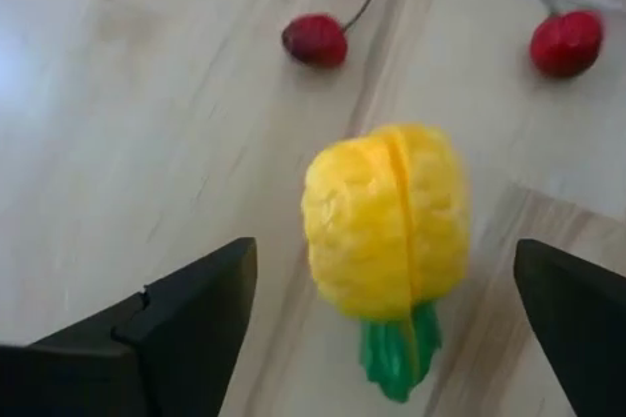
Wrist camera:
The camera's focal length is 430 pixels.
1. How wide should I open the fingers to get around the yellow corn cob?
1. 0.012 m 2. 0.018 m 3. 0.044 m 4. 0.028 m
3. 0.044 m
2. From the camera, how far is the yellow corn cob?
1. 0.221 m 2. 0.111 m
2. 0.111 m
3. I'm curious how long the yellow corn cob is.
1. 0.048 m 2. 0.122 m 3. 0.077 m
3. 0.077 m
